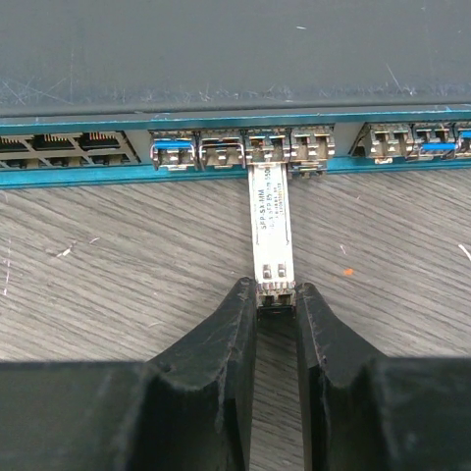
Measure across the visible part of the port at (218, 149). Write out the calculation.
True size ~ 1.4 cm
Edges: (198, 149), (243, 149)
Size in pixels = 243 - 198 = 45 px
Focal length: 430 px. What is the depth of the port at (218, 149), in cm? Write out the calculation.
Depth = focal length * true size / size in pixels = 430 * 1.4 / 45 = 13.4 cm
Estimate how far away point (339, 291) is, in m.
0.155
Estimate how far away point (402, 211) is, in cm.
16.4
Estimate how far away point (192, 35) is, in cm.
12.4
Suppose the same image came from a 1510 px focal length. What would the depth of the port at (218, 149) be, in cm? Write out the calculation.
Depth = focal length * true size / size in pixels = 1510 * 1.4 / 45 = 47.0 cm
